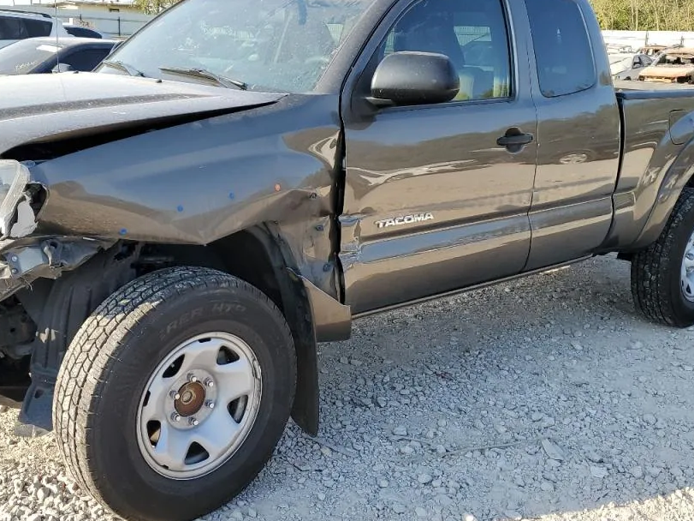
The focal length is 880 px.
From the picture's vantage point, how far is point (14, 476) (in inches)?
127

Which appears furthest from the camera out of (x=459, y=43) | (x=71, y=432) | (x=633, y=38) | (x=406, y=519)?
(x=633, y=38)

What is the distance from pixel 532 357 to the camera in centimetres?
485

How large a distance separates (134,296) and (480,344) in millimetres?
2629

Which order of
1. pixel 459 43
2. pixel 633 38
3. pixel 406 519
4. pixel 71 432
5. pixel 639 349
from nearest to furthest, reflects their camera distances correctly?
1. pixel 71 432
2. pixel 406 519
3. pixel 459 43
4. pixel 639 349
5. pixel 633 38

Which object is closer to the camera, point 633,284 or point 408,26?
point 408,26

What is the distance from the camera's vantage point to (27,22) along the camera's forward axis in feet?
52.7

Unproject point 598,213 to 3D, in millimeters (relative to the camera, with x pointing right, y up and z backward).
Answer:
(1297, 243, -4650)

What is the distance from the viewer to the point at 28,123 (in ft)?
8.80

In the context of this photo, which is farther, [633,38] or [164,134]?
[633,38]

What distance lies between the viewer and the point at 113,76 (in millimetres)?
3746

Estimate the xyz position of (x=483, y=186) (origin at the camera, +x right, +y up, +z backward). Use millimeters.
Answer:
(595, 326, -3914)

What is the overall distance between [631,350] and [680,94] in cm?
147

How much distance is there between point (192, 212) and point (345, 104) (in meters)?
0.83

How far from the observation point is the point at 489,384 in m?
4.45

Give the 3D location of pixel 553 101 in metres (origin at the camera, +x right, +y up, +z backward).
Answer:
(0.98, 0.76, -4.26)

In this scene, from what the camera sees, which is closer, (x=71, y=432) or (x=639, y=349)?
(x=71, y=432)

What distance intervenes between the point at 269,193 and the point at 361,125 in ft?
1.74

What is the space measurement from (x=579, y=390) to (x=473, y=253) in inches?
39.4

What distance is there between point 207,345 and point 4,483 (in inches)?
38.3

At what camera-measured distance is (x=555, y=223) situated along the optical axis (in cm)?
440

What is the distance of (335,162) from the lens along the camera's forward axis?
130 inches

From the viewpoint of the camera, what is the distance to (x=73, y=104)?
294 cm
